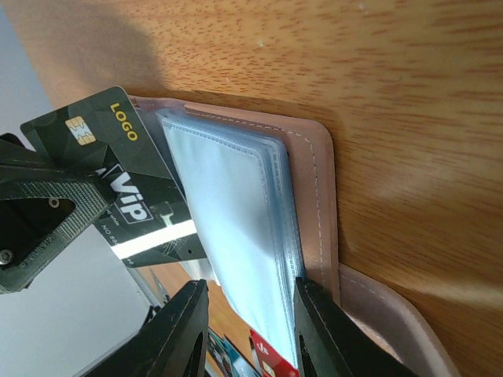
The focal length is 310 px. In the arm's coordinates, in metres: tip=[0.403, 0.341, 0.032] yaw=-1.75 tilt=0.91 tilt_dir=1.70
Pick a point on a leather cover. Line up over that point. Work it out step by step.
Leather cover: at (387, 317)
Where the gripper would land: (271, 280)
Error right in the picture ≈ 0.032 m
Error up in the picture ≈ 0.014 m (measured in the arm's xy plane; from this camera angle, the point appears below the landing spot)
Picture right, in the arm's axes = (cos(yaw), sin(yaw)) = (cos(-1.75), sin(-1.75)) = (-0.178, -0.984)
Picture up, in the arm's axes = (-sin(yaw), cos(yaw)) = (0.984, -0.178)
Move = error right × picture right + error up × picture up = 0.032 × (-0.178, -0.984) + 0.014 × (0.984, -0.178) = (0.008, -0.034) m
Target = tip + move = (0.403, 0.341) + (0.008, -0.034) = (0.411, 0.307) m
Distance to move = √(0.008² + (-0.034)²) = 0.035 m
Lined up already (within 0.02 m)? 0.035 ≥ 0.02, so no
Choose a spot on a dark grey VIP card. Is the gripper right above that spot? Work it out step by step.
Dark grey VIP card: at (98, 135)
Where the gripper would land: (271, 280)
Error right in the picture ≈ -0.083 m
Error up in the picture ≈ 0.024 m
Picture right, in the arm's axes = (cos(yaw), sin(yaw)) = (cos(-1.75), sin(-1.75)) = (-0.178, -0.984)
Picture up, in the arm's axes = (-sin(yaw), cos(yaw)) = (0.984, -0.178)
Move = error right × picture right + error up × picture up = -0.083 × (-0.178, -0.984) + 0.024 × (0.984, -0.178) = (0.038, 0.077) m
Target = tip + move = (0.403, 0.341) + (0.038, 0.077) = (0.441, 0.418) m
Distance to move = √(0.038² + 0.077²) = 0.086 m
Lined up (within 0.02 m)? 0.086 ≥ 0.02, so no
